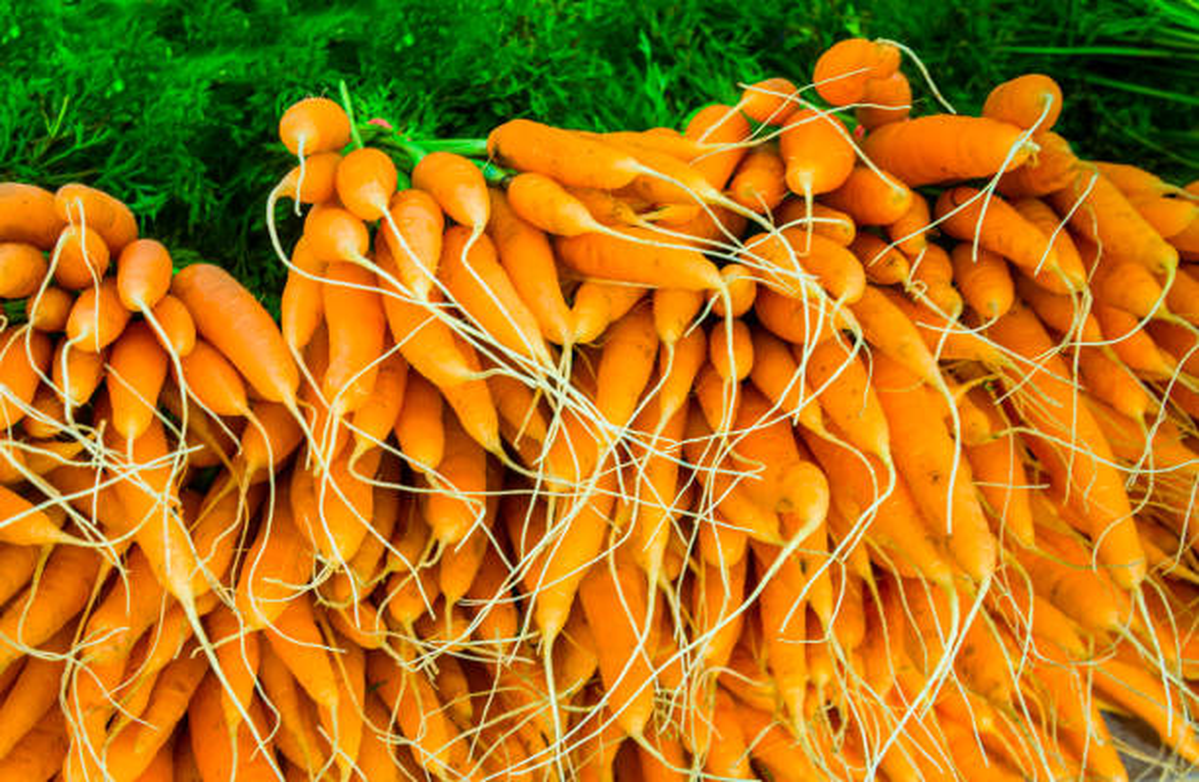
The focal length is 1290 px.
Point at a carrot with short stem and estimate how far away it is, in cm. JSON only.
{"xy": [1070, 428], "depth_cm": 53.3}
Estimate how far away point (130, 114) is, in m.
0.588
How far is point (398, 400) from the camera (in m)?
0.500
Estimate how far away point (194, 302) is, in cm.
49.7
